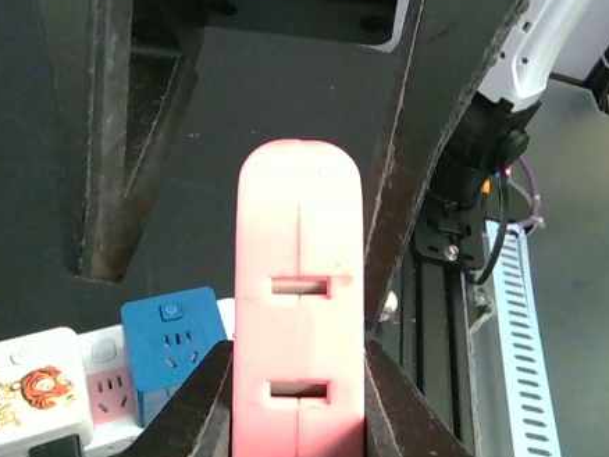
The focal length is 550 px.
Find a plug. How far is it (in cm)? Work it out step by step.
Location: (29, 400)
Edges: (13, 339), (38, 445)
Size in pixels = √((38 - 13)² + (445 - 339)²) = 109 px
True size ≈ 5.9 cm
Depth = focal length · true size / size in pixels = 550 · 5.9 / 109 = 29.8 cm
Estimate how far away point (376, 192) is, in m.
0.089
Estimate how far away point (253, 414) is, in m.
0.066
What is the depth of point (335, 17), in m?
0.137
